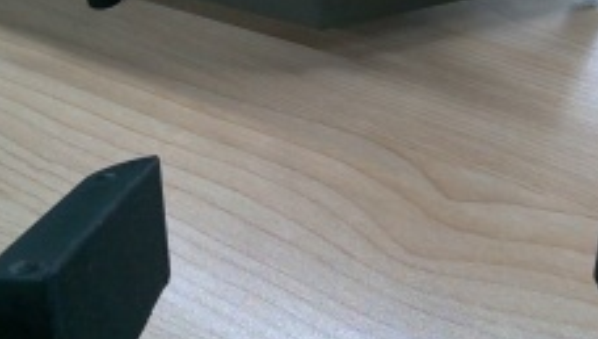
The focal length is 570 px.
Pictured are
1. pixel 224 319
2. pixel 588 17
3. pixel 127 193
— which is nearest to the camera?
pixel 127 193

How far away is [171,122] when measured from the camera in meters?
0.206

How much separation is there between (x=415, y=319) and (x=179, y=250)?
0.069 meters

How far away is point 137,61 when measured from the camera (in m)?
0.237

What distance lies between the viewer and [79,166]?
0.195 meters

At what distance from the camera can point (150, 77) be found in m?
0.228

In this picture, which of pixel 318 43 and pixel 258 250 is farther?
pixel 318 43

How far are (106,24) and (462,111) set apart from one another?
16.2cm

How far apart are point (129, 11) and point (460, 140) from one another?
6.41 inches

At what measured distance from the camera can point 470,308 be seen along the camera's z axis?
146 millimetres

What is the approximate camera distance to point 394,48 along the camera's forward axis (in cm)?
22.6

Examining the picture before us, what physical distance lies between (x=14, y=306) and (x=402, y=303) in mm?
104

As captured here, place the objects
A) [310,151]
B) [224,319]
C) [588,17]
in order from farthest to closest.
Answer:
1. [588,17]
2. [310,151]
3. [224,319]

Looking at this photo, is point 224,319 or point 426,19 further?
point 426,19

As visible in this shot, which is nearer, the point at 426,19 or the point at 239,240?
the point at 239,240

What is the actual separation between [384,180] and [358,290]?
0.041 m

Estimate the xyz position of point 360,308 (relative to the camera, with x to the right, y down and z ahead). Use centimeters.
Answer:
(1.6, 3.6, 14.9)

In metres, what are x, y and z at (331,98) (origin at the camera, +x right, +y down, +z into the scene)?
(0.012, -0.026, 0.208)

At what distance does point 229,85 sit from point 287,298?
9.6 cm

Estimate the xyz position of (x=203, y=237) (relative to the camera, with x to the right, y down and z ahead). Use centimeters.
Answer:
(-2.8, 2.0, 16.9)

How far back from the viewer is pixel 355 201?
0.569ft

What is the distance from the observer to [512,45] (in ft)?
0.723

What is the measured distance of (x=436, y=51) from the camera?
0.223 m
